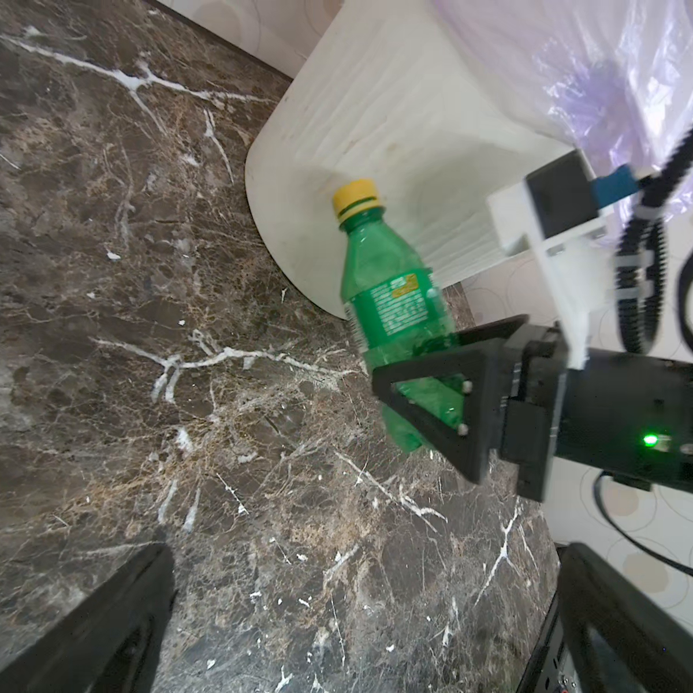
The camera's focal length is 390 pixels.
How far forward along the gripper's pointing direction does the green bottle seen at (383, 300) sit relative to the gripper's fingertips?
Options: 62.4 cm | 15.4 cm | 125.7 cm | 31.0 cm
15.4 cm
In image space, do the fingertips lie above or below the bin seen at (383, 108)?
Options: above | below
below
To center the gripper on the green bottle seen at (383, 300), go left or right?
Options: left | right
right
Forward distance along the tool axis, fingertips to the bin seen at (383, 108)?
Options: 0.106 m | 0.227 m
0.227 m
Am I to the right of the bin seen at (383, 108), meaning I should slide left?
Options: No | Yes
No
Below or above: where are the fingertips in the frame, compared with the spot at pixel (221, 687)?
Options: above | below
above
